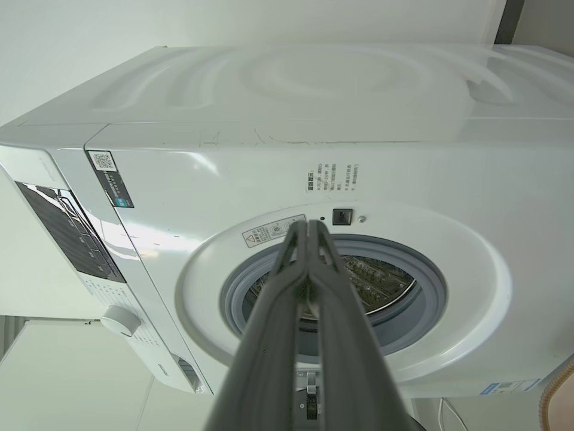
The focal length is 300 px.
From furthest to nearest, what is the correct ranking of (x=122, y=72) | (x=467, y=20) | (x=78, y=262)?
(x=467, y=20)
(x=122, y=72)
(x=78, y=262)

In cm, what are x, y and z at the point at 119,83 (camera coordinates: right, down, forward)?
(-23.6, -18.7, 42.7)

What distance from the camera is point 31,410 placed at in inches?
48.46

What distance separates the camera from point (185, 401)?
3.945ft

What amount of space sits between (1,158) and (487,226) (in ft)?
1.662

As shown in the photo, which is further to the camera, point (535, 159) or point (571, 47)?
point (571, 47)

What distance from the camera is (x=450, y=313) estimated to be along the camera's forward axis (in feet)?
1.491

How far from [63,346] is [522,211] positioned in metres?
1.900

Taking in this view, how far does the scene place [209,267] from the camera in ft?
1.304

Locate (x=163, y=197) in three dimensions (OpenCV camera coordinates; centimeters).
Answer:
(-12.4, -1.8, 30.7)

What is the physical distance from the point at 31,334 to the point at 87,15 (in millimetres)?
1595

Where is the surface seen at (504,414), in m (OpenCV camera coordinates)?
(0.587, 0.540, 0.749)

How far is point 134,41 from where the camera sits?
746mm

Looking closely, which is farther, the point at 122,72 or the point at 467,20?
the point at 467,20

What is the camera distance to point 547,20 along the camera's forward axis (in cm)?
58.2

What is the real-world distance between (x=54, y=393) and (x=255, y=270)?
1.483 meters

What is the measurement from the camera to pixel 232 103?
0.350m

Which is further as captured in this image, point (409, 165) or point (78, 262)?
point (78, 262)

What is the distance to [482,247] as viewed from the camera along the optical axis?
1.148 ft

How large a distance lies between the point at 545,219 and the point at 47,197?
21.19 inches

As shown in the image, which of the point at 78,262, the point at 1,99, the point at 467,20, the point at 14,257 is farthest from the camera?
the point at 14,257

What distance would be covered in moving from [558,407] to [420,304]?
26.3 cm

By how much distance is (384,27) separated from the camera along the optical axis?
0.706 metres
